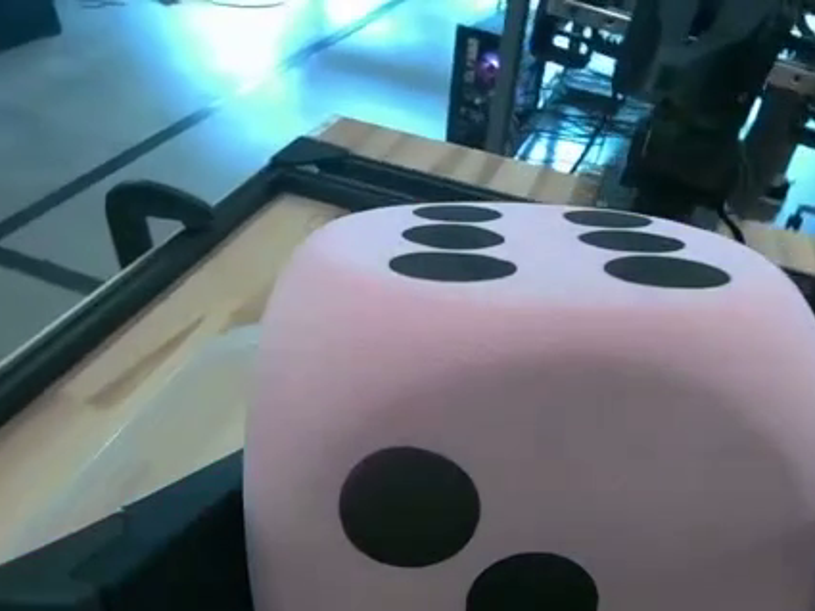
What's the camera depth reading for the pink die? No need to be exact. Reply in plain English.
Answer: Depth: 7 cm.
